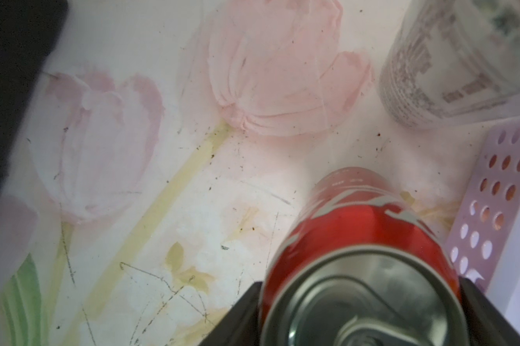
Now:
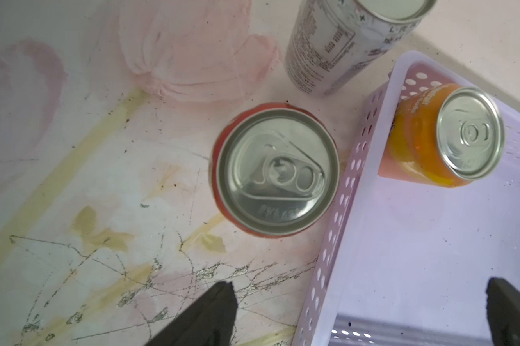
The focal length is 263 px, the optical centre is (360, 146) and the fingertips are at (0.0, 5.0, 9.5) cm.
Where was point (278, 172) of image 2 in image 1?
out of view
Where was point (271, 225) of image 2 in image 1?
out of view
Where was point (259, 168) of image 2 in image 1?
[328, 342]
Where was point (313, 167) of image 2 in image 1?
out of view
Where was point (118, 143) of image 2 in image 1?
[204, 180]
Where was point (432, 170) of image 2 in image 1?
out of view
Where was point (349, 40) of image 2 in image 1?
[500, 97]
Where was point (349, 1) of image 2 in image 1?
out of view
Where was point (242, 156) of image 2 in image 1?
[306, 312]
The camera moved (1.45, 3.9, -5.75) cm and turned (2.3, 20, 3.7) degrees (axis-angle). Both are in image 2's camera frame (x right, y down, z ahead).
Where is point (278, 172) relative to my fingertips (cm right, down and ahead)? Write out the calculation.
Same point in image 1: out of view, so can't triangulate
Depth ~ 12.2 cm
Right of the camera = (x - centre x) * depth / focal length = (278 - 360) * 12.2 / 263 = -3.8 cm
Down from the camera = (y - centre y) * depth / focal length = (172 - 146) * 12.2 / 263 = 1.2 cm
From the fingertips = (right, down, depth) - fingertips = (-3.8, 1.2, 12.2) - (0.0, 5.0, 9.5) = (-3.8, -3.8, 2.7) cm
Is that point where the fingertips would close? no
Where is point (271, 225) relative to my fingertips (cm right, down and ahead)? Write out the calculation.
Same point in image 1: out of view, so can't triangulate
Depth ~ 12.1 cm
Right of the camera ~ -4.1 cm
Down from the camera ~ 3.4 cm
From the fingertips = (right, down, depth) - fingertips = (-4.1, 3.4, 12.1) - (0.0, 5.0, 9.5) = (-4.1, -1.6, 2.6) cm
Is that point where the fingertips would close? no
